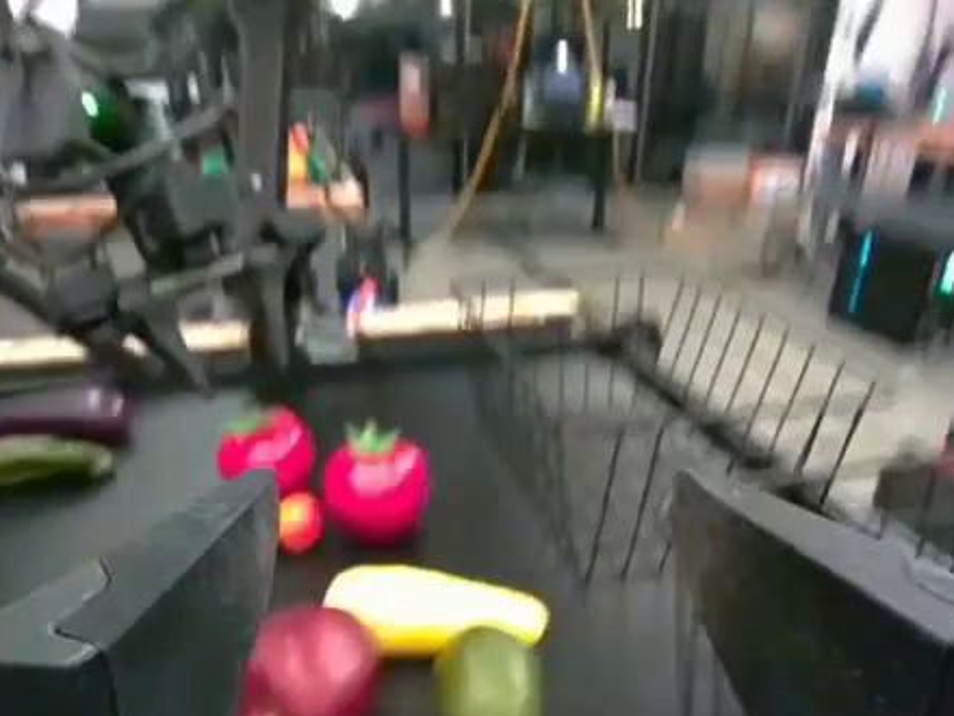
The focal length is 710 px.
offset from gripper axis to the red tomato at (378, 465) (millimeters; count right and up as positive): [-41, -145]
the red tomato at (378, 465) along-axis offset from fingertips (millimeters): 298
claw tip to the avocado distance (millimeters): 219
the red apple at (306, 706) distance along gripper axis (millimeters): 127
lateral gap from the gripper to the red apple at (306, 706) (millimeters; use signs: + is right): -60
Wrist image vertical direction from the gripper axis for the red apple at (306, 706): down
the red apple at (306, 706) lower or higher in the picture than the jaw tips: lower
